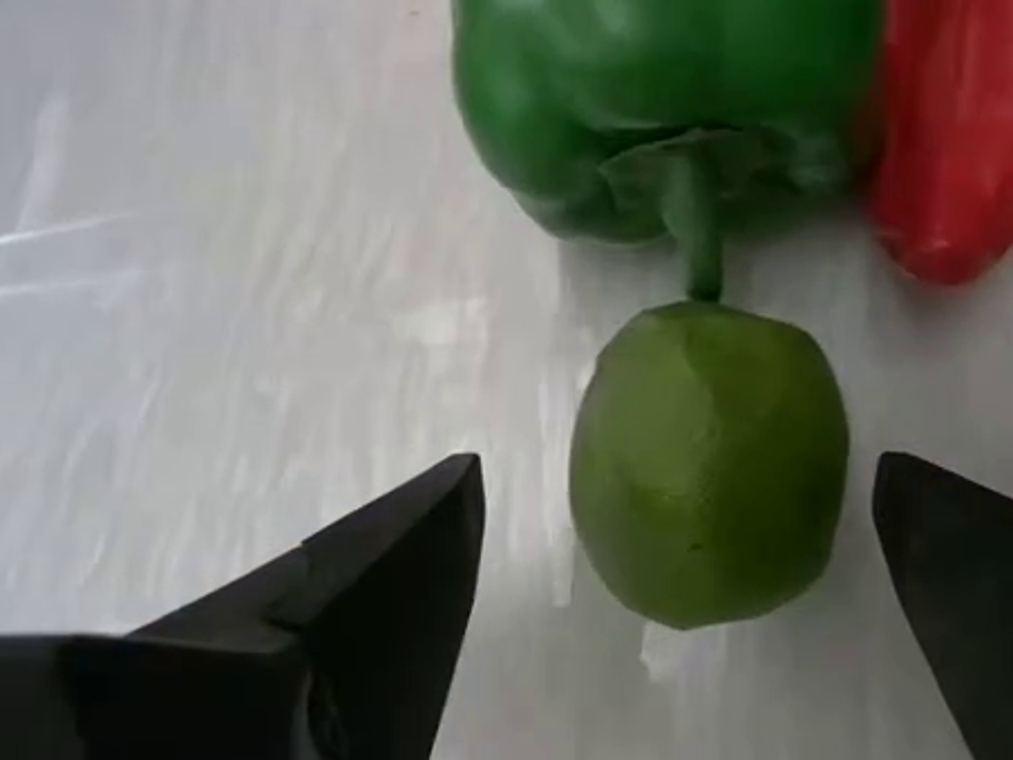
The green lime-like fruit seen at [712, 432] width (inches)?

Around 1.7 in, I'd say.

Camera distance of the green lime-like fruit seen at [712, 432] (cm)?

Somewhere near 10.0 cm.

